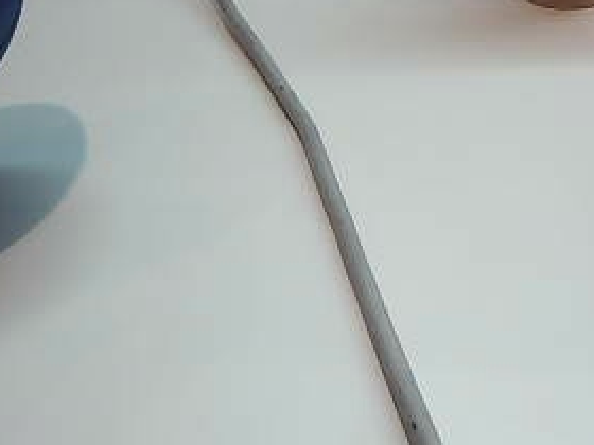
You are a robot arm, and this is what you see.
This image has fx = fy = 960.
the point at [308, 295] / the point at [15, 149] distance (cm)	16.7
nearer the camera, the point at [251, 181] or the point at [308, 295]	point at [308, 295]
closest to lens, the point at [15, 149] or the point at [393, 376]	point at [393, 376]
